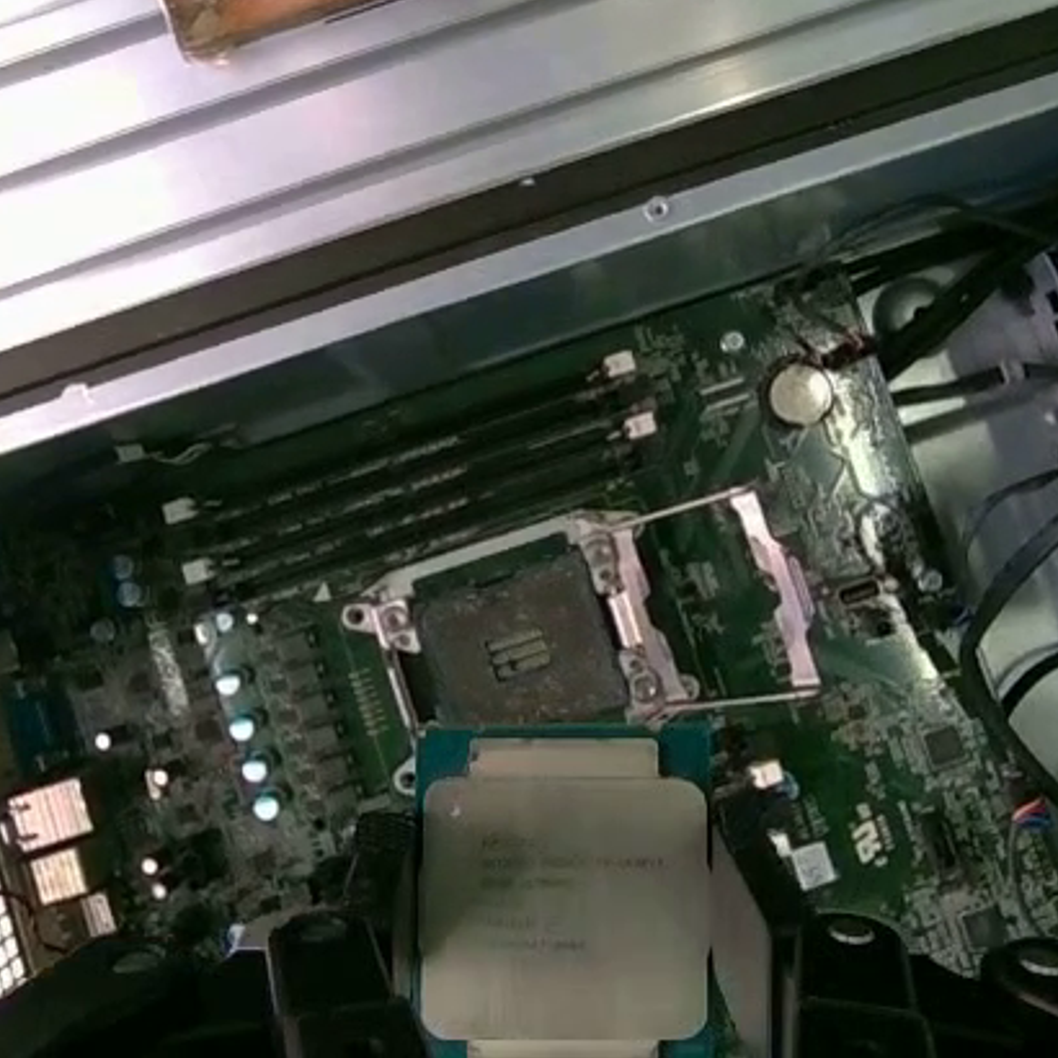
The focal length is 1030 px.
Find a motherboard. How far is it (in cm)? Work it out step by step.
Position in the image: (432, 568)
Edges: (86, 827), (956, 605)
Size in the image = sqrt((956 - 86)**2 + (827 - 605)**2) = 898 px
Real size ~ 27.9 cm
Depth = focal length * real size / size in the image = 1030 * 27.9 / 898 = 32.0 cm
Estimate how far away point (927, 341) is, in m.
0.349
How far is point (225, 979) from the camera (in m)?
0.107
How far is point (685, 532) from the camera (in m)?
0.336
